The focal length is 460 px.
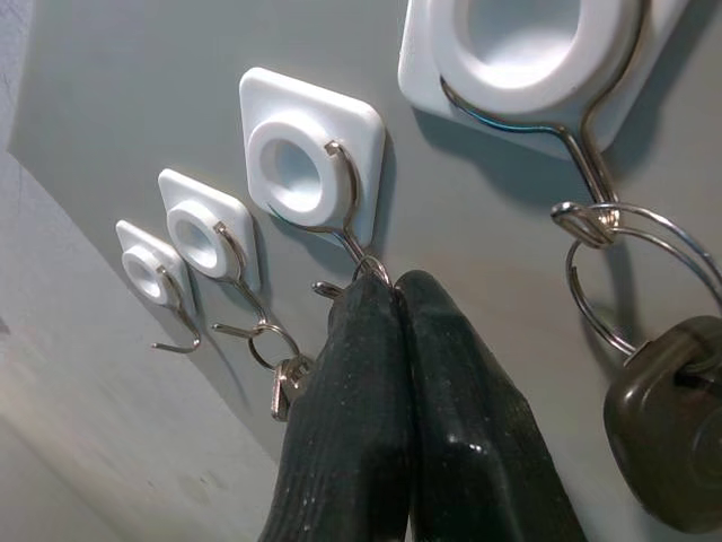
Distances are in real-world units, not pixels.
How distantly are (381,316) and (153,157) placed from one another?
4.64 inches

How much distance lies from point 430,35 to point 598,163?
0.115 feet

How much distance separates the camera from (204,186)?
14.8 centimetres

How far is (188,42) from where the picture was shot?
0.119m

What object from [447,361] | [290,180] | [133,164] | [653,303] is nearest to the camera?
[447,361]

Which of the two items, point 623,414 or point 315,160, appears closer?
point 623,414

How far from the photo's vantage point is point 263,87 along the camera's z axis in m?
0.109

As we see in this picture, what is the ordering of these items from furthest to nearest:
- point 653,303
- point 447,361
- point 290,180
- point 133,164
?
point 133,164, point 290,180, point 653,303, point 447,361

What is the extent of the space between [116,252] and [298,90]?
6.56 inches

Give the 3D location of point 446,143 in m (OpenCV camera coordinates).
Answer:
(0.018, -0.025, 0.097)

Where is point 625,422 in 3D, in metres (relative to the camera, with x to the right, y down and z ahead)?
(0.043, 0.026, 0.074)

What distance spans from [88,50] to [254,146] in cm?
7.7

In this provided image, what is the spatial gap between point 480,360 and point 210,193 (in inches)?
4.29

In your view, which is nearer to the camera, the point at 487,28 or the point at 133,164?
the point at 487,28

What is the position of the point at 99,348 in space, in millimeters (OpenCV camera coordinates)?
(-209, 69, 371)

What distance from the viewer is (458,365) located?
0.065m

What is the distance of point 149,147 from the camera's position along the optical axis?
15.6 centimetres

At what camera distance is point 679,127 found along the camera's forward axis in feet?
0.241

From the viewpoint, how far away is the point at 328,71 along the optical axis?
10.2 centimetres

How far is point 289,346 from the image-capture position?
0.572 feet

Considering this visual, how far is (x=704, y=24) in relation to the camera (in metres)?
0.066

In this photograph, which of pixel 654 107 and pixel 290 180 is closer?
pixel 654 107

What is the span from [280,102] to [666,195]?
0.082 meters
